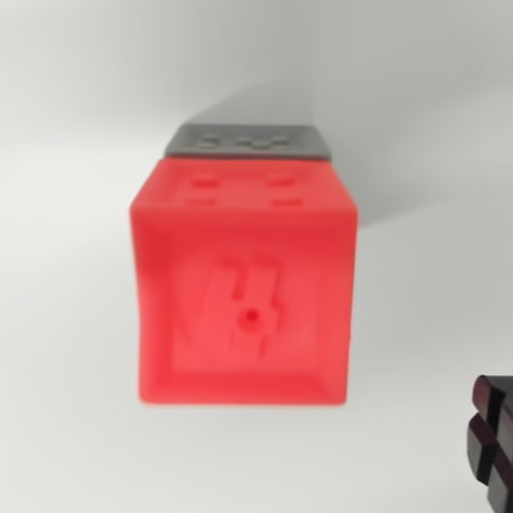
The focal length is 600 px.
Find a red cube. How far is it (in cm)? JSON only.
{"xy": [243, 243], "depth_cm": 14.6}
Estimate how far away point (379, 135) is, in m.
0.241
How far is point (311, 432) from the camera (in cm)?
28.1
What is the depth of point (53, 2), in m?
0.229
